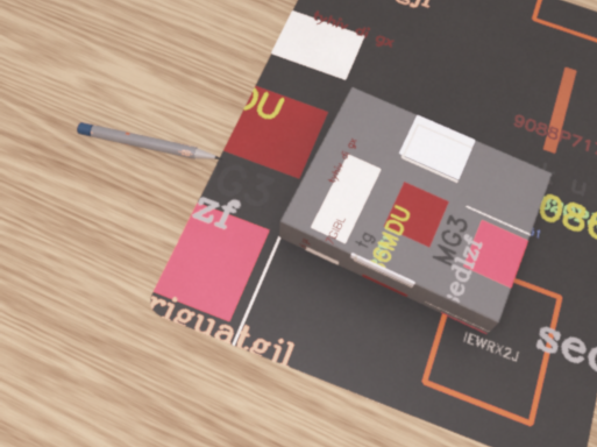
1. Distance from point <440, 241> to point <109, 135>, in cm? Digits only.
24.2
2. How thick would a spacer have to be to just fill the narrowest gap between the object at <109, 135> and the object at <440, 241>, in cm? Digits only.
6.2
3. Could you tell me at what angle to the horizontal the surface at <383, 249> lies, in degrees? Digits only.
0
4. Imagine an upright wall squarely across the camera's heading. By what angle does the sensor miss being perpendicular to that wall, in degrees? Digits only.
22
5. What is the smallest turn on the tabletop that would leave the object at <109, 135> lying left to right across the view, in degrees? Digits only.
12
